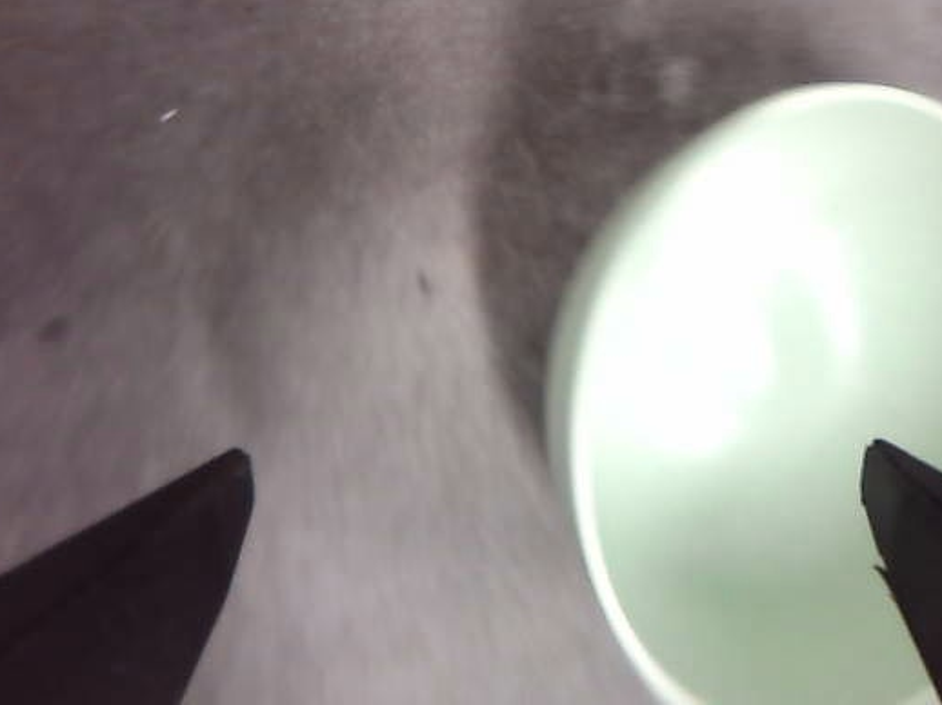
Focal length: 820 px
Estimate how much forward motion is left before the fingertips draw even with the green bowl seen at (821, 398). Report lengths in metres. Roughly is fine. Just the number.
0.09
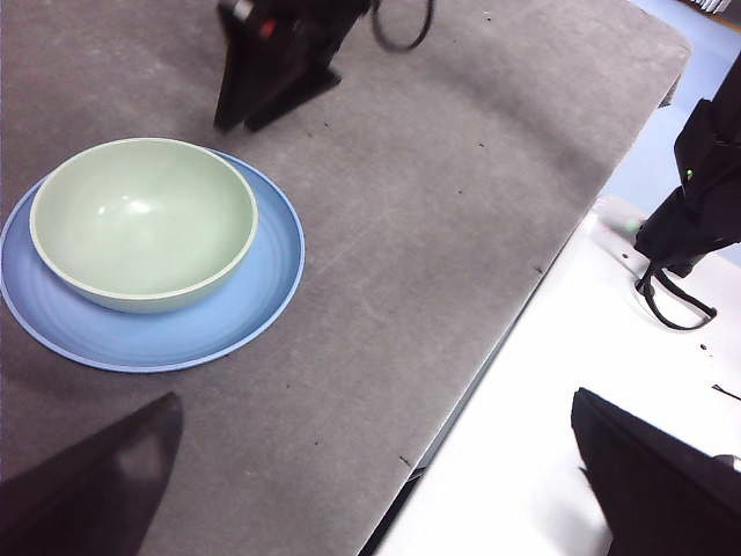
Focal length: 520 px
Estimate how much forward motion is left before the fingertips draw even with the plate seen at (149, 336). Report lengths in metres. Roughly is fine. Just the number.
0.22
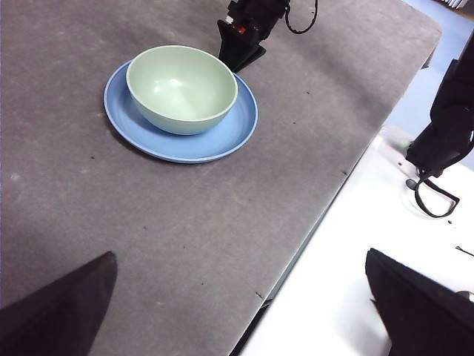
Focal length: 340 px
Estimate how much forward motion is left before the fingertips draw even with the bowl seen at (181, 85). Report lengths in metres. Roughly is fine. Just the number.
0.39
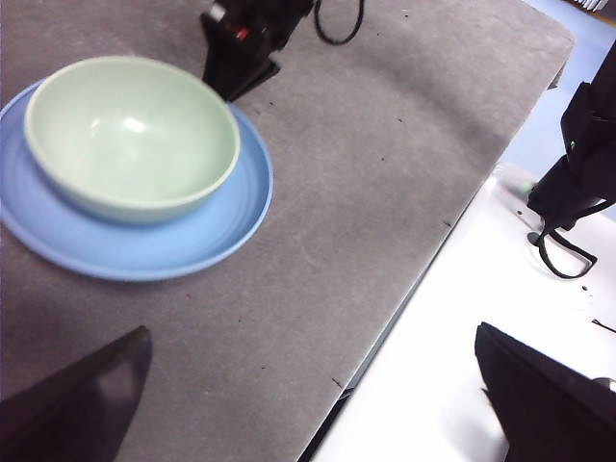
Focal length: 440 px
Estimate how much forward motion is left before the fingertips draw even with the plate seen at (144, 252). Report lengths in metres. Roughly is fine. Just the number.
0.22
